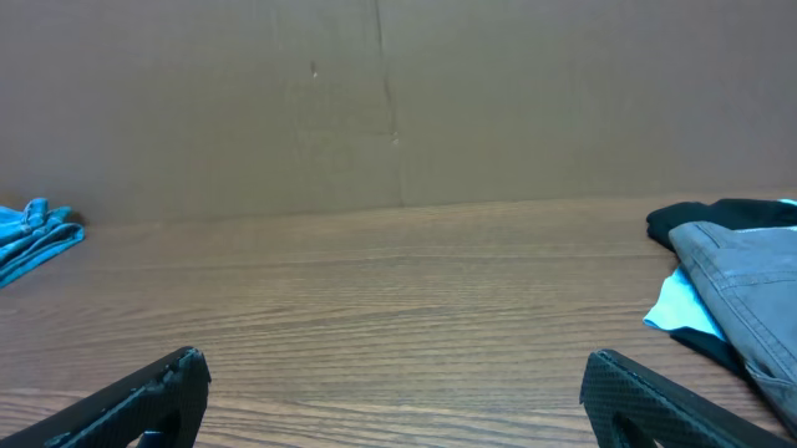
Is the target, the grey fabric at [740, 263], left or right of where the fingers are? Answer: Easy: right.
what is distance of the grey fabric at [740, 263] to the camera Answer: It's 33.3 cm away.
